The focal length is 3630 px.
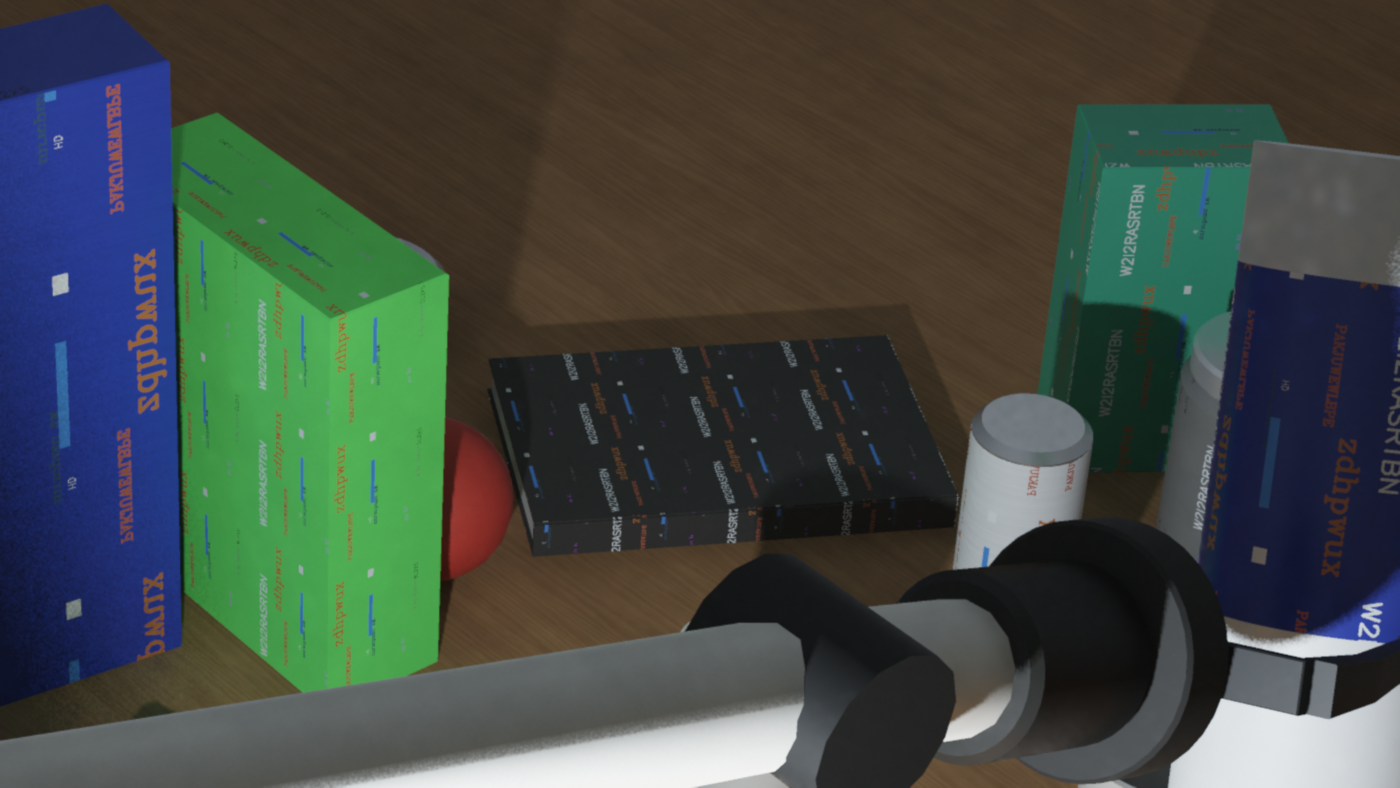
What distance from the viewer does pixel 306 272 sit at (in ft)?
4.934

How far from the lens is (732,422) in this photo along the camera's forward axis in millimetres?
1764

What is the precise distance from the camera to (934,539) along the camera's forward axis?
67.98 inches

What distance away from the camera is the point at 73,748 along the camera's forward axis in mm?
812

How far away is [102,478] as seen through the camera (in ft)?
5.074

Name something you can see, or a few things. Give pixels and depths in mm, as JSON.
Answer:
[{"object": "book", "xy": [717, 445], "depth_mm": 1747}]

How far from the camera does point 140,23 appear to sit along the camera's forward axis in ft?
6.884

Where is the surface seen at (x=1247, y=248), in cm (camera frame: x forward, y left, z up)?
(119.3, -18.0, 4.8)

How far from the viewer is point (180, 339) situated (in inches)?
62.08

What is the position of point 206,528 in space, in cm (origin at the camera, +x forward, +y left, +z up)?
(161.7, 22.0, -6.0)

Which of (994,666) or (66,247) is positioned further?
(66,247)

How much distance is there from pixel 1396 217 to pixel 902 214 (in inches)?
32.54

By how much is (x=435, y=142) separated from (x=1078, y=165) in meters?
0.429

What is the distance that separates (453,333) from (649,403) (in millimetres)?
131

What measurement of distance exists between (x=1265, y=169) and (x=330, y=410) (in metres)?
0.469

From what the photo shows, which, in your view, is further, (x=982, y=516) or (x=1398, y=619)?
(x=982, y=516)

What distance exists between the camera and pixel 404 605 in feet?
5.219

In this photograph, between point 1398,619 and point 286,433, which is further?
point 286,433
